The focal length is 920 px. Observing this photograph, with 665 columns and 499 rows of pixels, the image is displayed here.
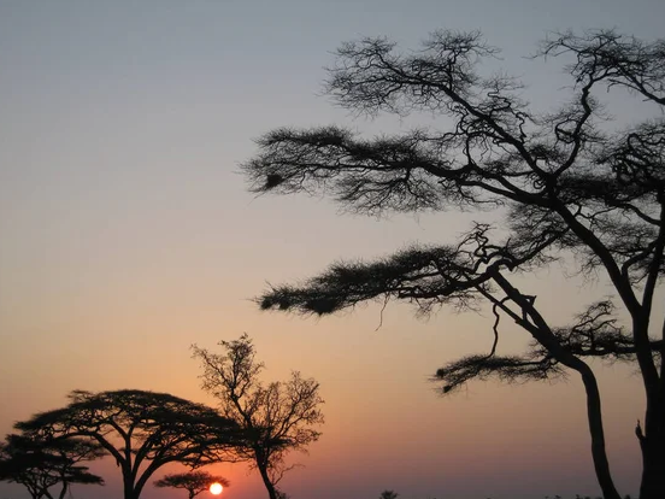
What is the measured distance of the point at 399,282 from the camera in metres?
12.0

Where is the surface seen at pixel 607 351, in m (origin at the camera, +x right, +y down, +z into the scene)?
(4.03, 1.49, 13.44)

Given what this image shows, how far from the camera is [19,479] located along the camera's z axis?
129 feet

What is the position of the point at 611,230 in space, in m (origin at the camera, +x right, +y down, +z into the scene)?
(3.93, -0.26, 12.95)

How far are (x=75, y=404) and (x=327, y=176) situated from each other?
2232 cm

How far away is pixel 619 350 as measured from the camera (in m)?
13.1

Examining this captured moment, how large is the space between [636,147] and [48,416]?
996 inches

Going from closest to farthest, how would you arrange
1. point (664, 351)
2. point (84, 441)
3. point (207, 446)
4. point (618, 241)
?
1. point (664, 351)
2. point (618, 241)
3. point (207, 446)
4. point (84, 441)

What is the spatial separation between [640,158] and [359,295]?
3955mm

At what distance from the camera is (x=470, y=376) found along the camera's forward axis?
14.2 metres

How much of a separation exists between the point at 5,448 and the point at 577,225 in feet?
126

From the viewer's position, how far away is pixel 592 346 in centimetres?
1333

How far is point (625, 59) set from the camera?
38.5 feet

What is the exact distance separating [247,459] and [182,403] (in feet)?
9.69

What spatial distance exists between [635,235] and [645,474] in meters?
3.58

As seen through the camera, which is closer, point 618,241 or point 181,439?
point 618,241

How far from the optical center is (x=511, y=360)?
47.7 feet

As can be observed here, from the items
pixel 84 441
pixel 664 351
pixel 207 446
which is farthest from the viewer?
pixel 84 441

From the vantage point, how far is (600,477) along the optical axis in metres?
11.6

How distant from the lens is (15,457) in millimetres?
35595

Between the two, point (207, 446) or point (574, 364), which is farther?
point (207, 446)

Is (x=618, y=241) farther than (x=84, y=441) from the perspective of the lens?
No

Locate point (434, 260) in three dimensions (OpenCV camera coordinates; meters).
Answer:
(1.33, 0.15, 12.04)
